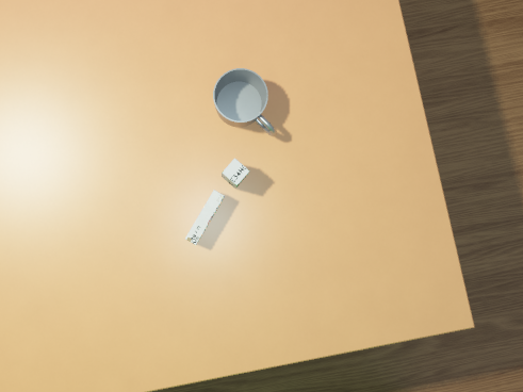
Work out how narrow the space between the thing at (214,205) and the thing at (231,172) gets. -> ~2 centimetres
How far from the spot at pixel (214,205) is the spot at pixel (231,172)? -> ~7 centimetres
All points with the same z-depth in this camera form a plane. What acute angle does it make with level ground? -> ~4 deg
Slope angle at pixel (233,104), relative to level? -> ~0 deg
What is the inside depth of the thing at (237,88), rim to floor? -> ~8 centimetres
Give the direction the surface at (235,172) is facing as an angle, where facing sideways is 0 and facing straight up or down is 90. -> ~90 deg
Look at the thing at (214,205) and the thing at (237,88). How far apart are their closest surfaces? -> ~11 centimetres
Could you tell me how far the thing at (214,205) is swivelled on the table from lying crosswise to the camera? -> ~60 deg
